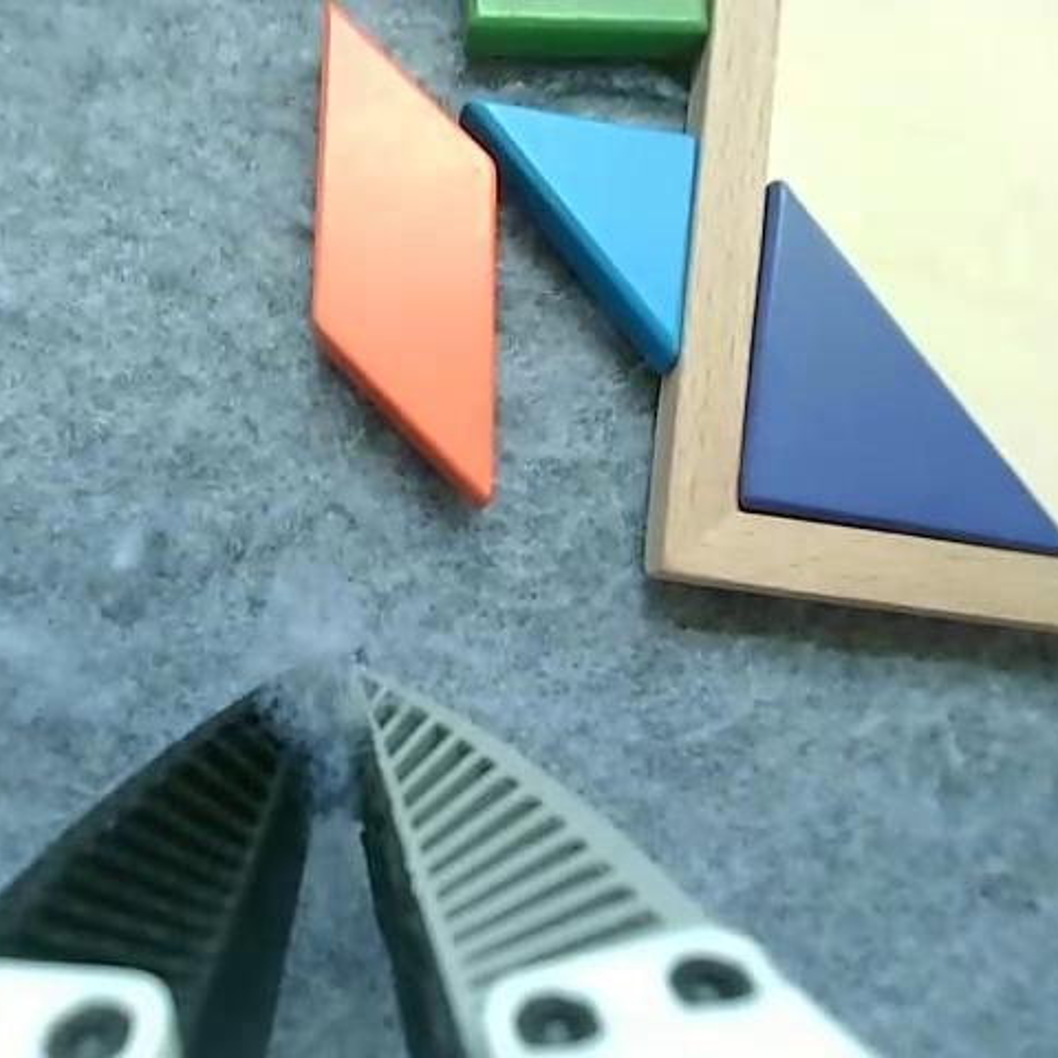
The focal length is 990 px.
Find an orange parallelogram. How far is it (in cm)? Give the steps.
Pixel: (408, 199)
Edge pixels: (316, 254), (494, 254)
Span in the image = 494 - 316 = 178 px
Real span: about 2.4 cm
Distance from the camera = focal length * real span / span in the image = 990 * 2.4 / 178 = 13.3 cm
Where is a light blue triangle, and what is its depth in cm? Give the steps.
Pixel: (605, 188)
Edge pixels: (556, 247), (687, 136)
Span in the image = sqrt((687 - 556)^2 + (247 - 136)^2) = 172 px
Real span: about 2.4 cm
Distance from the camera = focal length * real span / span in the image = 990 * 2.4 / 172 = 13.8 cm
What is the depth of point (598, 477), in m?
0.142
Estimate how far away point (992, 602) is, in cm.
13.3
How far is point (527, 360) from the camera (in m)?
0.144
